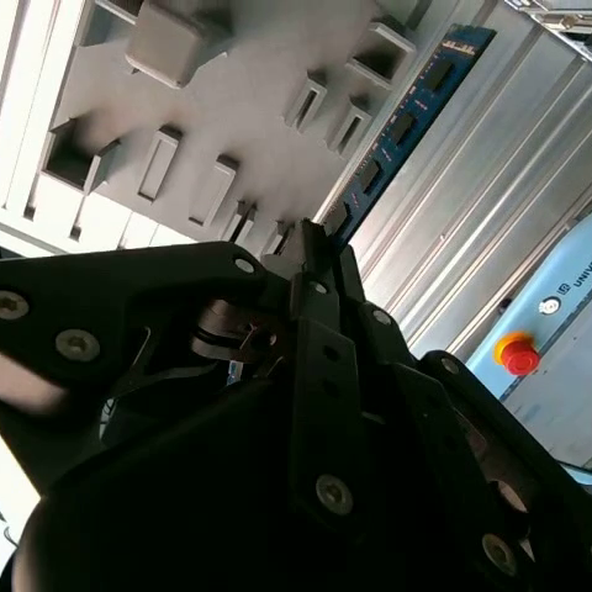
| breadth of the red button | 2.7 cm. |
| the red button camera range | 40.8 cm. |
